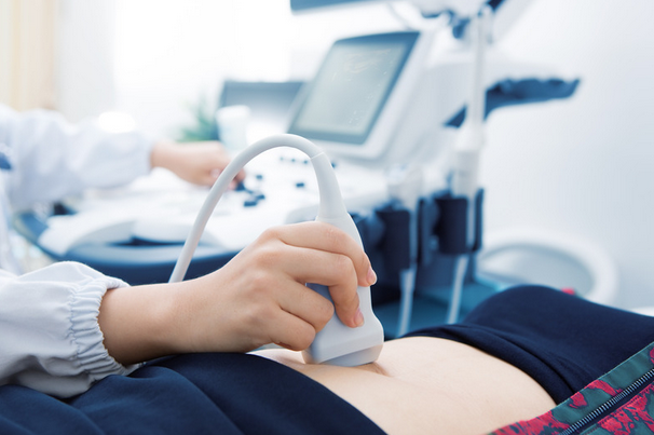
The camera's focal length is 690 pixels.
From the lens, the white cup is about 116.2 cm away.
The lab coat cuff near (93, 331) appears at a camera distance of 47.8 cm.
